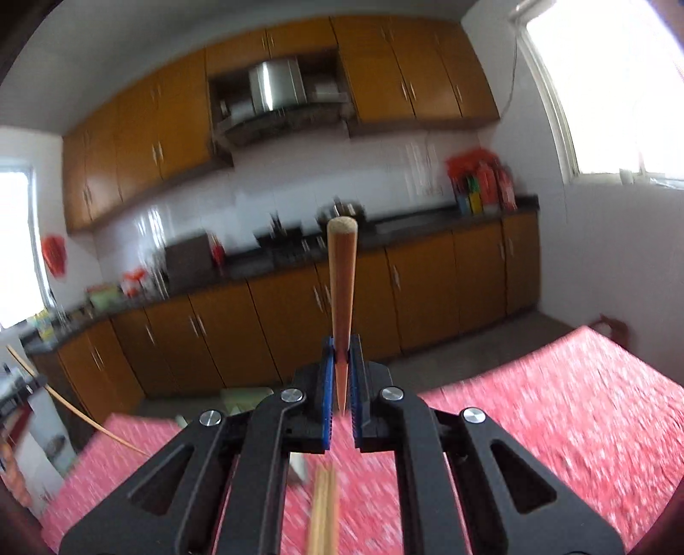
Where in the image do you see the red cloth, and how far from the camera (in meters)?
(535,406), 0.307 meters

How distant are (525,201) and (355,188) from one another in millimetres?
1257

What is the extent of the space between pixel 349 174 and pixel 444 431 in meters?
1.926

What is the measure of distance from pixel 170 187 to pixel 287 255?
1.106 metres

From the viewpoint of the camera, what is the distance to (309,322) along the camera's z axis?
1.429 meters

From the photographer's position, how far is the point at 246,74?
133.1 centimetres

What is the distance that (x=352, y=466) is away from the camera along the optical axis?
1.013 feet

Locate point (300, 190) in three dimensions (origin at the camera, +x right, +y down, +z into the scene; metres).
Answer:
(-0.291, -0.623, 1.809)

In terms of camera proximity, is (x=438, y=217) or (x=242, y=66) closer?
(x=242, y=66)

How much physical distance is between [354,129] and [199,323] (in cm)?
156.2

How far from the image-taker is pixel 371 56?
1287 millimetres

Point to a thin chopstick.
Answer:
(75, 410)

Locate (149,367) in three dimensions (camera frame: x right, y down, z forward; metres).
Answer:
(-1.330, 0.624, 1.394)

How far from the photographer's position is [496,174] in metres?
1.515

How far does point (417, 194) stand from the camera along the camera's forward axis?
1893 mm

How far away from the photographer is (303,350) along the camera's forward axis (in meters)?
1.467

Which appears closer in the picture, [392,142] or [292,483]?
[292,483]

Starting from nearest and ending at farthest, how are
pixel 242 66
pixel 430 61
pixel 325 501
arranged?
1. pixel 325 501
2. pixel 242 66
3. pixel 430 61

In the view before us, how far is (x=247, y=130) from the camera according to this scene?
1363 millimetres
